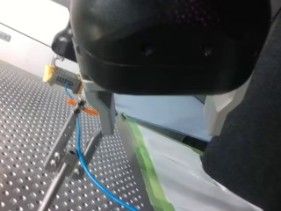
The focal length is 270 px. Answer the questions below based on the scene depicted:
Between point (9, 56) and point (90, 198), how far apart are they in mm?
1036

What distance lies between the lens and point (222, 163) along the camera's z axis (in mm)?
843

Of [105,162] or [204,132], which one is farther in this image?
[204,132]

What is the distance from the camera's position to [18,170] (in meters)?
0.357

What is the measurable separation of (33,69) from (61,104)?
0.652 metres

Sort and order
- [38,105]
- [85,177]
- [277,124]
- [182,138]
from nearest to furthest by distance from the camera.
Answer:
[85,177] < [38,105] < [277,124] < [182,138]

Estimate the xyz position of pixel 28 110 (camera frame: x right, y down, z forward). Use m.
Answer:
(-0.230, 0.010, 0.551)

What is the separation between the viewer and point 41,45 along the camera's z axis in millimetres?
1230

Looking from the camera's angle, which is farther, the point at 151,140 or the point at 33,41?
the point at 33,41

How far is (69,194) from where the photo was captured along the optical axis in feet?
1.194

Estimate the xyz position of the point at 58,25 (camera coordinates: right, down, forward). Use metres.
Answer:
(-0.372, -0.360, 1.228)

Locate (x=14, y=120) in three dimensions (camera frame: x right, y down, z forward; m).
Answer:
(-0.226, 0.026, 0.481)

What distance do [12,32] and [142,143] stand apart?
84.6 centimetres

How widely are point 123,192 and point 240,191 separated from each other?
0.492m

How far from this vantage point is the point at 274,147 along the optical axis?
753mm

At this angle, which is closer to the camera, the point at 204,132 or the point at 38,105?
the point at 38,105

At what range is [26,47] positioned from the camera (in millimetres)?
1216

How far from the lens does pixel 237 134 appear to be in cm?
83.8

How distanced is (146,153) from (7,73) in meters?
0.409

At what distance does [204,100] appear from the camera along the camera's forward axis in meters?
1.411

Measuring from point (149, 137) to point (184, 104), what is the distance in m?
0.519

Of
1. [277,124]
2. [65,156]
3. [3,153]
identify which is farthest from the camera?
[277,124]

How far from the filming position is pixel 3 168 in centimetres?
34.8
